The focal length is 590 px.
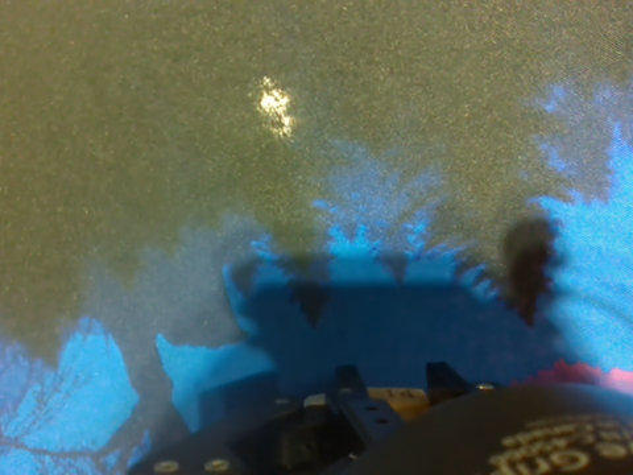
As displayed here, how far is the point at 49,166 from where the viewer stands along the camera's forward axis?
23.1 cm

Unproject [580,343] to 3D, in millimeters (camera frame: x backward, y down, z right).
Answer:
(-258, 45, 112)

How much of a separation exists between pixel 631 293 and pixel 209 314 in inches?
6.96

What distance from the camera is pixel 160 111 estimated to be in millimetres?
233

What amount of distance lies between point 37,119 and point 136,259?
0.216ft

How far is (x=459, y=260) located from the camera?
0.250 m

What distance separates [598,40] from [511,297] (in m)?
0.110

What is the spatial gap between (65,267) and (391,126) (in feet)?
0.467

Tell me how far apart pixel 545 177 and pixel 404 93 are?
68 mm

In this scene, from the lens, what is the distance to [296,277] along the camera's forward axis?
0.799 feet

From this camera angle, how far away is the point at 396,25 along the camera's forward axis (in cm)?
23.9

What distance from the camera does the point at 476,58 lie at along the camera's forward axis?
0.799ft

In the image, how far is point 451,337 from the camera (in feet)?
0.828

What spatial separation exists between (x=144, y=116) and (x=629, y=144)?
197 mm

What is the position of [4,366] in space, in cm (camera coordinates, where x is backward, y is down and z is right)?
(-23.6, 5.2, -12.6)

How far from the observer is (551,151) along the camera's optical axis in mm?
249

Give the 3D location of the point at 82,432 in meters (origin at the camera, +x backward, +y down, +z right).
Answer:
(-0.241, 0.080, -0.096)

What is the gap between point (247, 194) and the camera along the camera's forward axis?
23.9cm
